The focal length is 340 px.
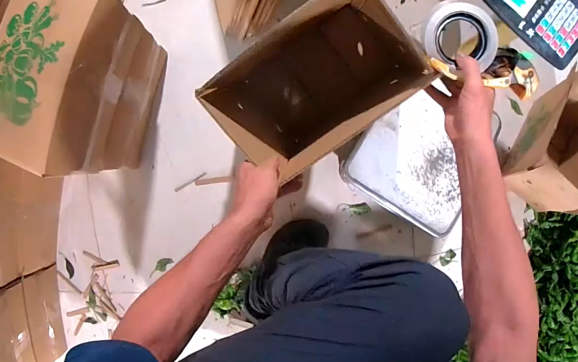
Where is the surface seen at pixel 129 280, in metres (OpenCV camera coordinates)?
(-0.404, 0.254, 0.764)

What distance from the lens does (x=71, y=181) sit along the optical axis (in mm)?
744

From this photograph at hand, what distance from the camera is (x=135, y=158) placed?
68.5cm

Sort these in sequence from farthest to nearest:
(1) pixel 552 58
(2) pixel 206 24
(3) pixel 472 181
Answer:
(2) pixel 206 24 → (1) pixel 552 58 → (3) pixel 472 181

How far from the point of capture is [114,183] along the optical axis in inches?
29.41

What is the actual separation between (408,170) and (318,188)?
205 mm

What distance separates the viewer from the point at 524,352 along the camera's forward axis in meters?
0.26

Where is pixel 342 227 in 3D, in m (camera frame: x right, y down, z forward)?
(0.122, 0.107, 0.768)

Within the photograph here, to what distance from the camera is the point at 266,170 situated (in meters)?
0.47

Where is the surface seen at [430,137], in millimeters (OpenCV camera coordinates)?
(304, -92, 680)

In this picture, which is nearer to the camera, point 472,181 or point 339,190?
point 472,181

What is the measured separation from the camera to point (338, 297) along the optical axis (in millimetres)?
338

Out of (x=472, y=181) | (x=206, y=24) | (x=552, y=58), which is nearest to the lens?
(x=472, y=181)

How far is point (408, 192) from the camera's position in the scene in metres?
0.68

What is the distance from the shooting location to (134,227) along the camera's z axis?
76.0cm

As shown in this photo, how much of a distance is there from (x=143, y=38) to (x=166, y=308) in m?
0.49

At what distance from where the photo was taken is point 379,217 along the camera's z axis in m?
0.78

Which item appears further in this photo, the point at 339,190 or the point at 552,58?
the point at 339,190

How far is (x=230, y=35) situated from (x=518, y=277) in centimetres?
72.3

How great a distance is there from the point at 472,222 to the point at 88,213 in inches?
32.60

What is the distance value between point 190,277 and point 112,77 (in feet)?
1.16

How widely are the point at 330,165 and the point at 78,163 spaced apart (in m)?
0.53
